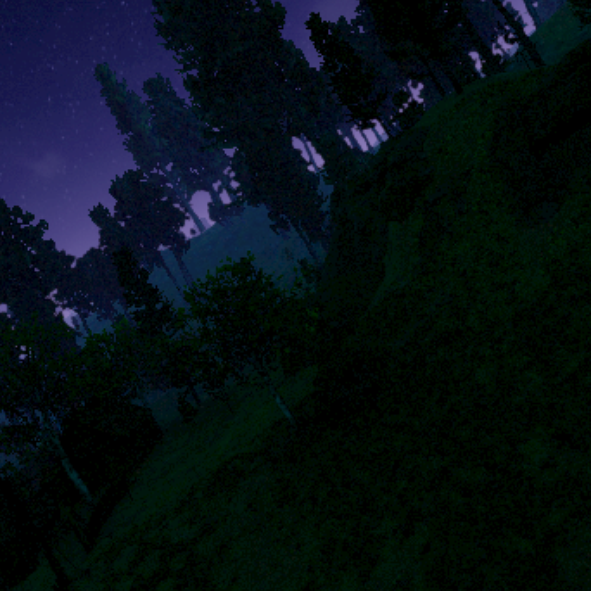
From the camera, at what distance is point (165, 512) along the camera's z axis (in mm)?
35194

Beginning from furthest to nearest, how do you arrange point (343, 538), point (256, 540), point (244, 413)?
point (244, 413), point (256, 540), point (343, 538)

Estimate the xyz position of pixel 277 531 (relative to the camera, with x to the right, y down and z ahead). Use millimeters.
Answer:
(-818, 9951, 24433)

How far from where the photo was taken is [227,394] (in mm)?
66430

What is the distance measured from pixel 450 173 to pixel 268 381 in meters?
17.2

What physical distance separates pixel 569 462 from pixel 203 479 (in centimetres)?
2600

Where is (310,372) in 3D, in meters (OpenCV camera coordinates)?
(1.12, 6.08, 45.54)

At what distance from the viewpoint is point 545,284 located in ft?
81.1

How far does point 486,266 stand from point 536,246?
3858 millimetres

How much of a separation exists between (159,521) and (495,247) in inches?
996

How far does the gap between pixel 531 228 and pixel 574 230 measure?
9.06 feet

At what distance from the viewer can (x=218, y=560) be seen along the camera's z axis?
2490cm

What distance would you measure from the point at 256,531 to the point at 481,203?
21.2 metres

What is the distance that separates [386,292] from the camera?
1546 inches

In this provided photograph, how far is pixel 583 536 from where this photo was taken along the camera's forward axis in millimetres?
14154

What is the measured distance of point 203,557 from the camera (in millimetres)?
25926

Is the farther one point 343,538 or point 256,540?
point 256,540

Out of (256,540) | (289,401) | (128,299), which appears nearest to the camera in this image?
(256,540)

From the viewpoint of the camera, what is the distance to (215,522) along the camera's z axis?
28.5 meters

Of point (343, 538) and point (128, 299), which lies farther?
point (128, 299)

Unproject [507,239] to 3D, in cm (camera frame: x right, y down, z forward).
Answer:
(1107, -304, 2937)

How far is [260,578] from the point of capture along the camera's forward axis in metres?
22.2

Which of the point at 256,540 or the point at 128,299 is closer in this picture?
the point at 256,540
